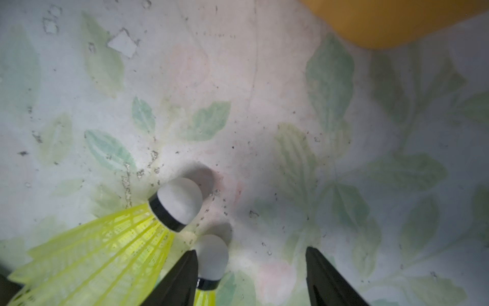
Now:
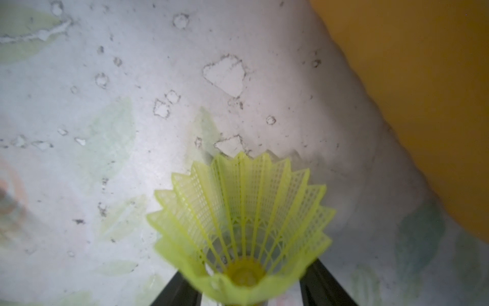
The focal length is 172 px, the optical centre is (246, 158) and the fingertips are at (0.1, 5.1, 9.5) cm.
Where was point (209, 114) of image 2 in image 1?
[91, 17]
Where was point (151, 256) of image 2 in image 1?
[91, 169]
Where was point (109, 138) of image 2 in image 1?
[19, 69]
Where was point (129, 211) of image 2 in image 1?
[59, 132]
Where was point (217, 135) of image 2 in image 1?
[105, 35]
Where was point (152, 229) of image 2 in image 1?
[83, 143]
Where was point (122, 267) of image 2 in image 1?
[72, 185]
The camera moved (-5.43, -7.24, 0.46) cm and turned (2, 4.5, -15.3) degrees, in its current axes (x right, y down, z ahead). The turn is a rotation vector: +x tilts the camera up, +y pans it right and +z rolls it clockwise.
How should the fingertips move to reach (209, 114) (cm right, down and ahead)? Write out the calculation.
Match in image 1: (91, 17)
Lens distortion: small
Corrected for the turn = (91, 17) rotated by (-2, -4.5, 15.3) degrees = (116, -21)
Disparity in y = -21 − 114 = -135 px
Pixels from centre = -21 − 158 = -179 px
Depth = (focal length × move down − pixels from centre × move ahead) ÷ disparity = (172 × (-7.24) − (-179) × 0.46) ÷ (-135) = (-1245.28 − (-82.34)) ÷ (-135) = -1162.94 ÷ (-135) = 8.6 cm
Right of the camera ≈ -1.9 cm
Down from the camera ≈ -2.0 cm
From the fingertips = (right, down, depth) − fingertips = (-1.9, -2.0, 8.6) − (0.1, 5.1, 9.5) = (-2.0, -7.1, -0.9) cm
Between the fingers? no
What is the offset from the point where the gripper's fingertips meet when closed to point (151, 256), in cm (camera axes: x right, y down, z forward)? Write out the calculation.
Match in image 1: (91, 169)
Lens distortion: small
Corrected for the turn = (91, 169) rotated by (-2, -4.5, 15.3) degrees = (67, 130)
Disparity in y = 130 − 256 = -126 px
Pixels from centre = 130 − 158 = -28 px
Depth = (focal length × move down − pixels from centre × move ahead) ÷ disparity = (172 × (-7.24) − (-28) × 0.46) ÷ (-126) = (-1245.28 − (-12.88)) ÷ (-126) = -1232.4 ÷ (-126) = 9.8 cm
Right of the camera ≈ -5.5 cm
Down from the camera ≈ 5.2 cm
From the fingertips = (right, down, depth) − fingertips = (-5.5, 5.2, 9.8) − (0.1, 5.1, 9.5) = (-5.6, 0.1, 0.3) cm
Between the fingers? no
